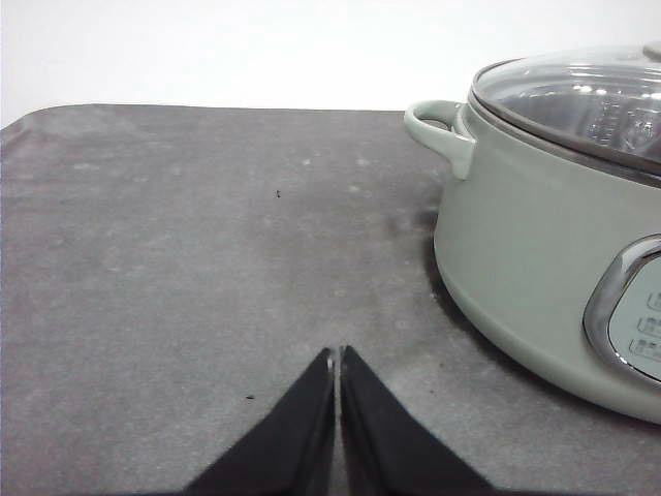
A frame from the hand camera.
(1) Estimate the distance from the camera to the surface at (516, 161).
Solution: 230mm
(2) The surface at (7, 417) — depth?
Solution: 243mm
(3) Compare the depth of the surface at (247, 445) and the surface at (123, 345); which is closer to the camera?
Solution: The surface at (247, 445)
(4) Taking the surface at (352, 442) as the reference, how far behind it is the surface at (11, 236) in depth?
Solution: 290mm
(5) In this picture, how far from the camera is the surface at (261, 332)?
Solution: 303mm
